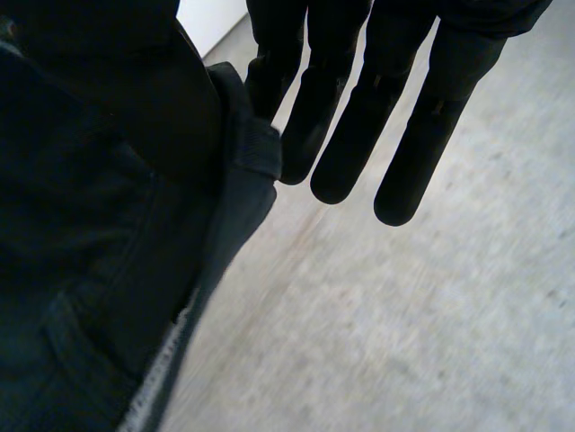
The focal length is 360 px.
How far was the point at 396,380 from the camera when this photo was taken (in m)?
0.64

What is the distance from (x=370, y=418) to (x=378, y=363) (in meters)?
0.09

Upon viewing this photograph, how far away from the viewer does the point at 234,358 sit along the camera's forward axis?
699mm

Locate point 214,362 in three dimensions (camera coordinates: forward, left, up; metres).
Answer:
(0.703, 0.140, -0.297)

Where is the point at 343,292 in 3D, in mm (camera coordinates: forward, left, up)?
(711, -119, -160)

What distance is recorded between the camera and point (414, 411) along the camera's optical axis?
2.021 feet

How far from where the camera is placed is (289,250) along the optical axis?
762mm

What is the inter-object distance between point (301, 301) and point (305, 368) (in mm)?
125

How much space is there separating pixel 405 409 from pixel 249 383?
0.29 meters

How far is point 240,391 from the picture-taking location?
0.68 meters

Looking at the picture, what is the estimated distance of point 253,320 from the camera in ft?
2.36

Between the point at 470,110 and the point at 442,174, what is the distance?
0.585 feet

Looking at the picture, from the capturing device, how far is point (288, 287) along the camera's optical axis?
733mm

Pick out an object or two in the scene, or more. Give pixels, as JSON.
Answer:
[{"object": "garment", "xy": [90, 271]}]

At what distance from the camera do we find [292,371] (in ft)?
2.21
